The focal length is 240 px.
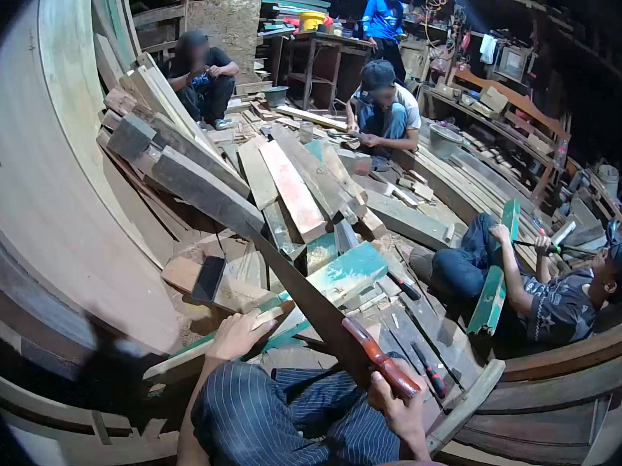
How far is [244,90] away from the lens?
80.26 inches

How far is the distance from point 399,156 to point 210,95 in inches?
58.86

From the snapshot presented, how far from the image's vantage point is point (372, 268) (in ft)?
2.054

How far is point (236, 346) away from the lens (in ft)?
1.315

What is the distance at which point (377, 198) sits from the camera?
116.8cm

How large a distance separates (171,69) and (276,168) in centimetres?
142.7

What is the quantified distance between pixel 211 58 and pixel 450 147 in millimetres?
1987

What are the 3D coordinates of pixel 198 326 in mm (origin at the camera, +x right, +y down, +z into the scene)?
(-387, 317, 708)

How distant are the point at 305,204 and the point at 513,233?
38.93 inches

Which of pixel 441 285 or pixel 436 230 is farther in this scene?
pixel 436 230

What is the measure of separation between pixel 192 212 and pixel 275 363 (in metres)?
0.693

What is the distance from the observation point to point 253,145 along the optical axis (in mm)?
1335

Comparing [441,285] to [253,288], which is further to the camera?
[441,285]

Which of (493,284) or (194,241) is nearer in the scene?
(493,284)

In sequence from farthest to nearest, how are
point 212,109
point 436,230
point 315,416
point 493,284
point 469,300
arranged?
point 212,109 > point 436,230 > point 469,300 > point 493,284 > point 315,416

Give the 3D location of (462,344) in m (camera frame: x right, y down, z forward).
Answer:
(0.586, 0.440, 0.720)

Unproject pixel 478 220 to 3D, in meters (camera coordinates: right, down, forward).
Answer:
(0.857, -0.062, 1.004)

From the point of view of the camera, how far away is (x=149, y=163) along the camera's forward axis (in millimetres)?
609

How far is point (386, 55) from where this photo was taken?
1.832m

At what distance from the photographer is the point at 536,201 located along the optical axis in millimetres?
1551

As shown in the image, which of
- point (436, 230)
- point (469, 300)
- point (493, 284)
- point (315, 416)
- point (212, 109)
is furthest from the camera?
point (212, 109)

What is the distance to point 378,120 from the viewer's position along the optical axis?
132.5cm

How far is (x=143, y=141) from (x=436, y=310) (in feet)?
3.925
